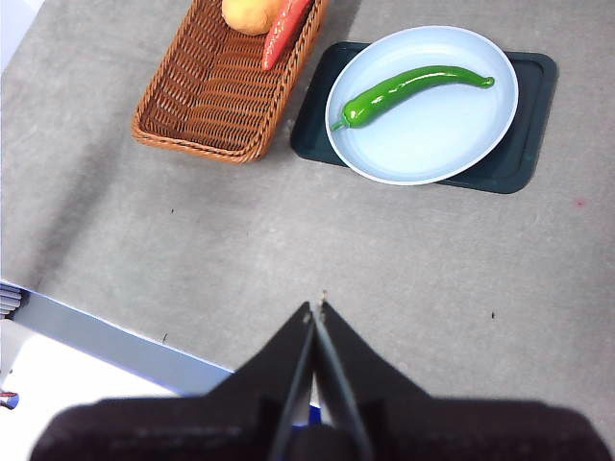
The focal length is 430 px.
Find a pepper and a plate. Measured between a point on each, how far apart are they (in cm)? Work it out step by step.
Pepper: at (408, 91), depth ~ 47.2 cm
Plate: at (452, 144), depth ~ 45.2 cm
Gap in the image plane ~ 7.4 cm
Depth gap = 47.2 - 45.2 = 2.0 cm
Straight-line distance = sqrt(gap in the image plane**2 + depth gap**2) = sqrt(7.4**2 + 2.0**2) = 7.7 cm
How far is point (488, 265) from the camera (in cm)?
40.7
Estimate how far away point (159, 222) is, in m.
0.550
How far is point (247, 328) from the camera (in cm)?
46.4
